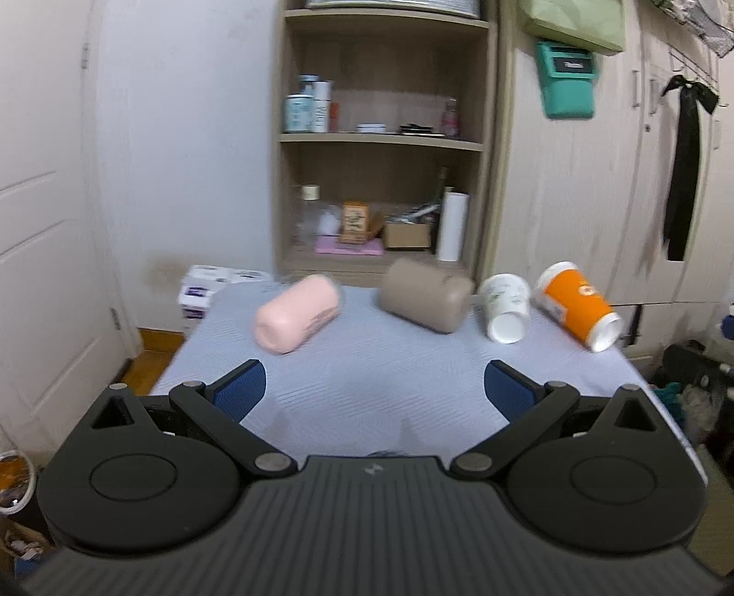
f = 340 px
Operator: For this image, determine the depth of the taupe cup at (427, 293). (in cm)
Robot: The depth is 41.5 centimeters.
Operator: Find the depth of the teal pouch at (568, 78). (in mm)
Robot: Roughly 529 millimeters from the viewpoint.
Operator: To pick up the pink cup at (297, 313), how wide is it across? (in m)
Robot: I'd estimate 0.060 meters.
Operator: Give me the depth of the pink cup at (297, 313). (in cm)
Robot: Close to 37.0 centimeters.
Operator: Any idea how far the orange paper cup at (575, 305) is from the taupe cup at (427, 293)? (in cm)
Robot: Roughly 22.0 centimeters in a straight line.
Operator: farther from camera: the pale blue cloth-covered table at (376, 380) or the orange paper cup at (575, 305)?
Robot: The orange paper cup, I'd say.
